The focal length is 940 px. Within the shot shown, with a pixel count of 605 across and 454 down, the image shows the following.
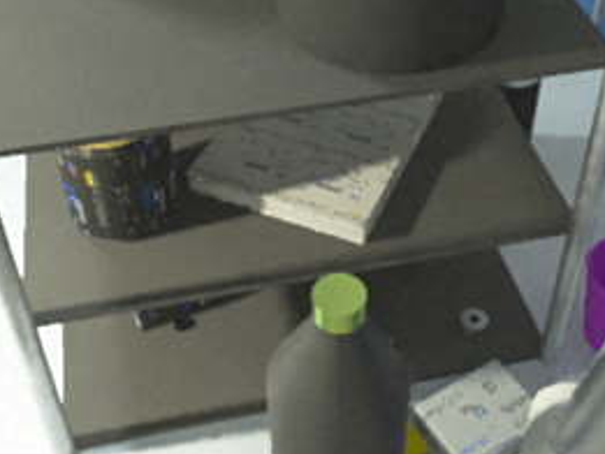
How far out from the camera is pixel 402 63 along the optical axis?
0.612 meters

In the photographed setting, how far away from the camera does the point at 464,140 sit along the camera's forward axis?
32.34 inches

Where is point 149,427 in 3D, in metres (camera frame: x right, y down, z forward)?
(-0.130, 0.169, 0.824)

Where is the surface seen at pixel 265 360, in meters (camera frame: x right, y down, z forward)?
(-0.033, 0.119, 0.868)

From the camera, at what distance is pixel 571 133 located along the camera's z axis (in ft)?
3.556

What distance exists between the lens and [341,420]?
1.795ft

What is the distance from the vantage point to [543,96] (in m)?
1.132

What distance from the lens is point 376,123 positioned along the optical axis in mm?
812

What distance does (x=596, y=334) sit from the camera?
85.5cm

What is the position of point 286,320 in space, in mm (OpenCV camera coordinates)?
(-15, 87, 898)

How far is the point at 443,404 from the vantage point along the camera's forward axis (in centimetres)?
80.4

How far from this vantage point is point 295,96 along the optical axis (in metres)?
0.607
